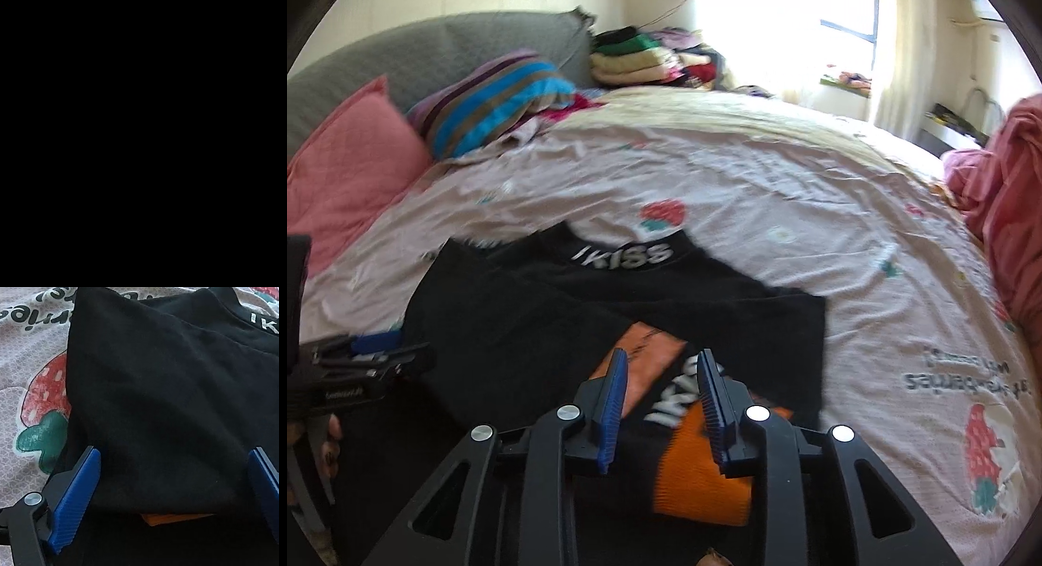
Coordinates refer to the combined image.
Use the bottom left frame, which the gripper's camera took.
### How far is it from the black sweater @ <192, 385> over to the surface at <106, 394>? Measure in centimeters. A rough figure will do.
about 5cm

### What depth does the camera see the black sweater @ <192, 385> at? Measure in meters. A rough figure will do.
about 0.14m

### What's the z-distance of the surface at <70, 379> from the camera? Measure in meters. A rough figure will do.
about 0.14m

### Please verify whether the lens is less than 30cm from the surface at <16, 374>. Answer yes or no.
yes

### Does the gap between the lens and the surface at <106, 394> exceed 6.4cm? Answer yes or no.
yes

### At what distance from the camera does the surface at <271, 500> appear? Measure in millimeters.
about 82mm

